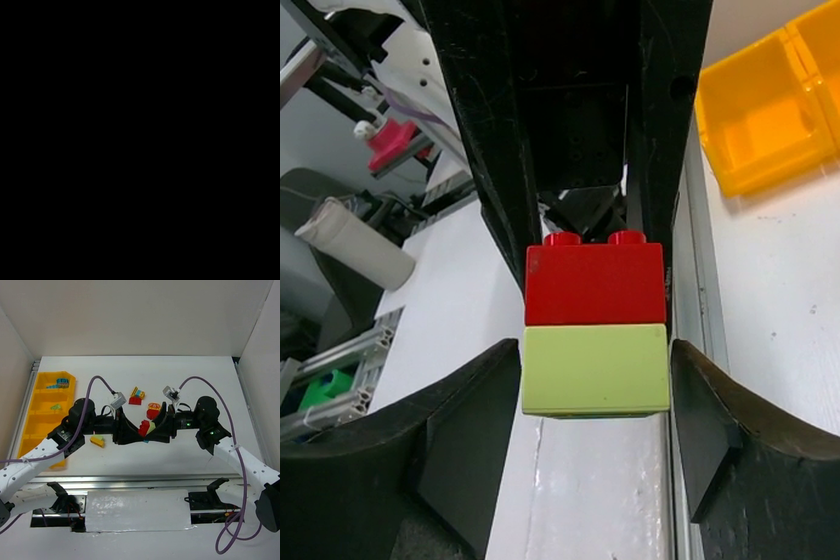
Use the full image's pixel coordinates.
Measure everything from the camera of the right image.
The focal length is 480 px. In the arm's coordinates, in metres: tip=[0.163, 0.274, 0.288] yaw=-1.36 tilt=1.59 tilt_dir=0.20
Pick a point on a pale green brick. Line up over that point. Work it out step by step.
Pale green brick: at (596, 368)
Where the gripper would land: (808, 540)
Error right in the picture ≈ 0.021 m (measured parallel to the ground, though from here the point appears left of the landing spot)
Error up in the picture ≈ -0.030 m (measured parallel to the ground, though from here the point appears above the landing spot)
Picture right, in the arm's axes = (cos(yaw), sin(yaw)) = (cos(-1.36), sin(-1.36)) = (0.209, -0.978)
Picture up, in the arm's axes = (-sin(yaw), cos(yaw)) = (0.978, 0.209)
Move = error right · picture right + error up · picture up = 0.021 · (0.209, -0.978) + (-0.030) · (0.978, 0.209) = (-0.025, -0.027) m
New position = tip + move = (0.163, 0.274) + (-0.025, -0.027) = (0.138, 0.247) m
Length of the move = √((-0.025)² + (-0.027)²) = 0.037 m
Lined up to begin with (within 0.02 m)? 0.037 ≥ 0.02, so no
